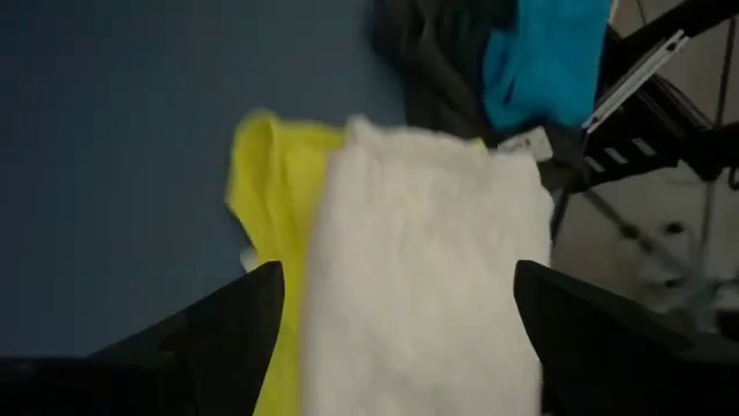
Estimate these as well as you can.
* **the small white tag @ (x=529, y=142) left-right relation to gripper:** Right
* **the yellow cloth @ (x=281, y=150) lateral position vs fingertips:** 9 cm to the left
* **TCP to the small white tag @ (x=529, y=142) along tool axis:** 36 cm
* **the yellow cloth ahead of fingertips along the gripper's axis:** 22 cm
